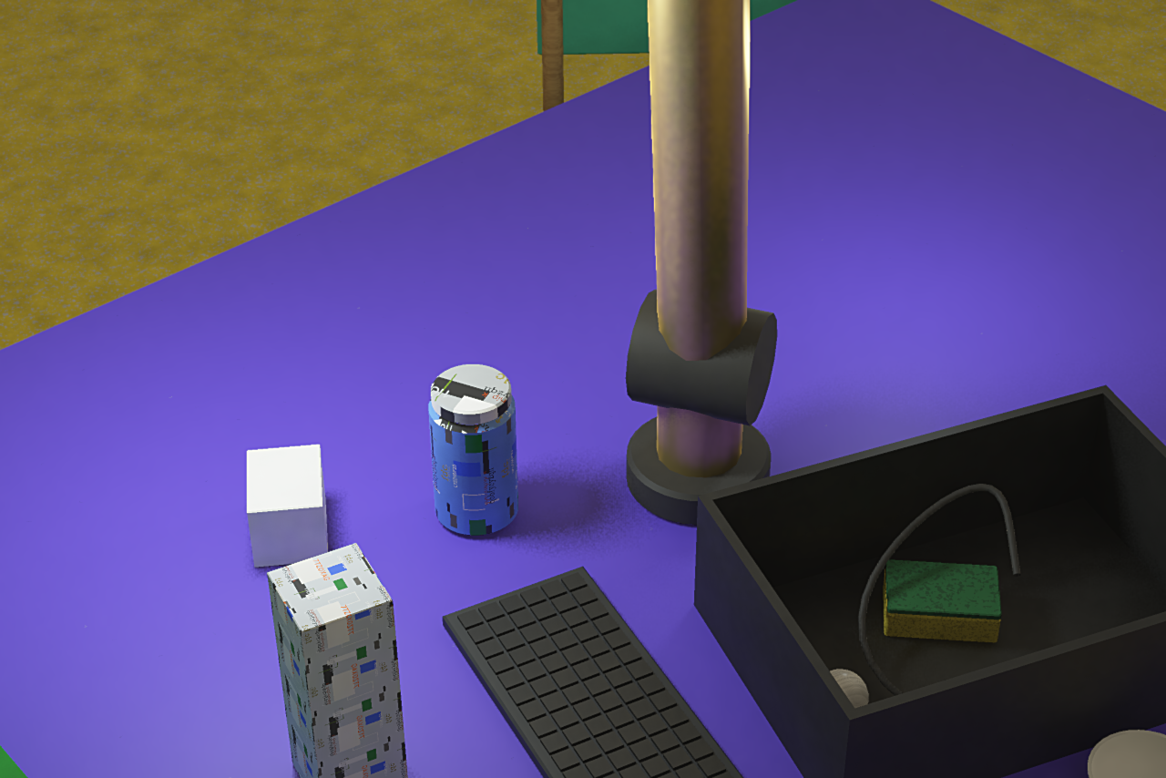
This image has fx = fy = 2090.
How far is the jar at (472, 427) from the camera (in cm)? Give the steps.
Real span ≈ 14.9 cm
Edges: (470, 364), (476, 534)
Span in the image = sqrt((476 - 470)^2 + (534 - 364)^2) = 170 px
Distance = focal length * real span / span in the image = 2090 * 14.9 / 170 = 183.2 cm
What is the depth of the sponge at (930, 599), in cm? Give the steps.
Real span ≈ 9.3 cm
Edges: (884, 597), (1000, 604)
Span in the image = sqrt((1000 - 884)^2 + (604 - 597)^2) = 116 px
Distance = focal length * real span / span in the image = 2090 * 9.3 / 116 = 167.6 cm
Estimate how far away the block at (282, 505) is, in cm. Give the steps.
Real span ≈ 6.5 cm
Edges: (247, 509), (325, 502)
Span in the image = sqrt((325 - 247)^2 + (509 - 502)^2) = 78 px
Distance = focal length * real span / span in the image = 2090 * 6.5 / 78 = 174.2 cm
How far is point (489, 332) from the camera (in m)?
2.043
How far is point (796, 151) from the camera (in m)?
2.303
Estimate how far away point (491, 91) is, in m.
3.955
